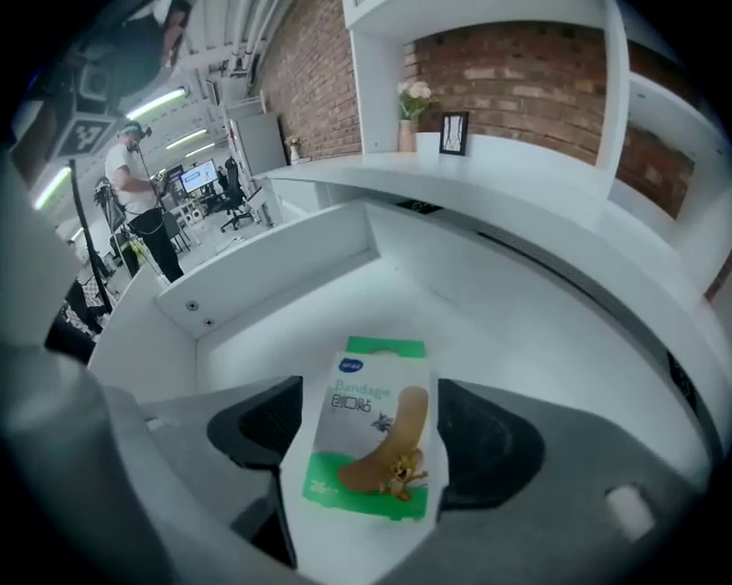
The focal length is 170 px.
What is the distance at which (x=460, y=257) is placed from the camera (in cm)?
13.7

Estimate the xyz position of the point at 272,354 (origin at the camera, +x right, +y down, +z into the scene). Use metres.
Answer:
(-0.087, 0.056, 0.145)

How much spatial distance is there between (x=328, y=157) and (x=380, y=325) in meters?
1.71

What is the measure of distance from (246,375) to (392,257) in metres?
0.20

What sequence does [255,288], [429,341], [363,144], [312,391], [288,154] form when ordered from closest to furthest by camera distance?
1. [312,391]
2. [429,341]
3. [255,288]
4. [363,144]
5. [288,154]

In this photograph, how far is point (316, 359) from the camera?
141 mm

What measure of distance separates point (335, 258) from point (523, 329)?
0.22 metres

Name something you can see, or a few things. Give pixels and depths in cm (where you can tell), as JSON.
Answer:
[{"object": "open white drawer", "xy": [286, 290], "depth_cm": 20.3}, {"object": "white desk", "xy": [516, 171]}, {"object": "brick wall", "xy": [516, 69]}, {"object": "bandage packet", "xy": [370, 440]}]

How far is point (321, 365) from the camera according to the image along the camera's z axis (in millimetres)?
137

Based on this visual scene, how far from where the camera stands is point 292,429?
7.0 cm

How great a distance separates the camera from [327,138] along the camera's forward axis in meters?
1.17

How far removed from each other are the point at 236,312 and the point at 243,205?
11.095 feet

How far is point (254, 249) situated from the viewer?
0.16m

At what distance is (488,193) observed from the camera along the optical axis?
0.222 feet

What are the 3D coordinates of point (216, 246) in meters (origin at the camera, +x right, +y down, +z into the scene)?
(-2.301, -0.731, 2.137)

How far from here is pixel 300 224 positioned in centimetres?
17.9

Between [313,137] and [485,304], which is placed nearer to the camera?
[485,304]

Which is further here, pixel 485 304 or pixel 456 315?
pixel 456 315
